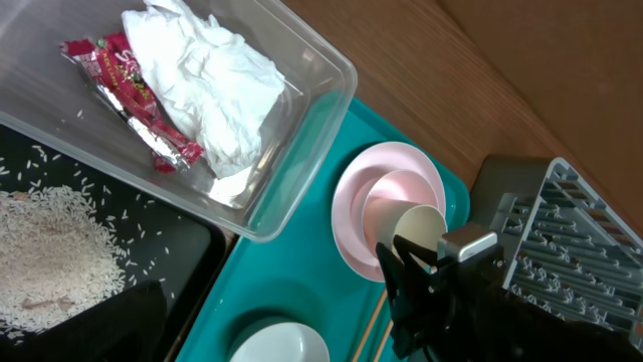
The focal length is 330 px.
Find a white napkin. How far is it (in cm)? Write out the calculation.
Pixel: (215, 81)
Endpoints: (165, 107), (243, 41)
Apparent span = √((243 − 165)² + (107 − 41)²) = 102 px
True span ≈ 10.1 cm
Depth = focal length × true span ÷ apparent span = 330 × 10.1 ÷ 102 = 32.7 cm
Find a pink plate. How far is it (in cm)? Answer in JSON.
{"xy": [392, 156], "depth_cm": 43.6}
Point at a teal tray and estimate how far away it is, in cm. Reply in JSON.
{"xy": [286, 277], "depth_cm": 39.6}
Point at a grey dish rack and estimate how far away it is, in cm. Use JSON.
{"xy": [568, 240], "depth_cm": 58.5}
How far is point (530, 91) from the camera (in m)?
0.55
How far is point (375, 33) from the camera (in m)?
0.44
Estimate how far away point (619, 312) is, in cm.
61.8
